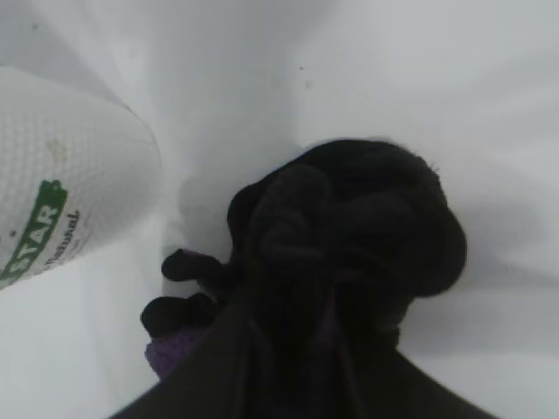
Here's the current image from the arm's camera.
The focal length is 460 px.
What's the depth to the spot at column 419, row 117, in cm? about 13.0cm
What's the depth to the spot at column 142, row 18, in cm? about 16.4cm
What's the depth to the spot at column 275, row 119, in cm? about 14.7cm
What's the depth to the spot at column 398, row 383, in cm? about 7.4cm
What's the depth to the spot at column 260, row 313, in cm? about 10.0cm
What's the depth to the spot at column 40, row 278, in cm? about 19.3cm
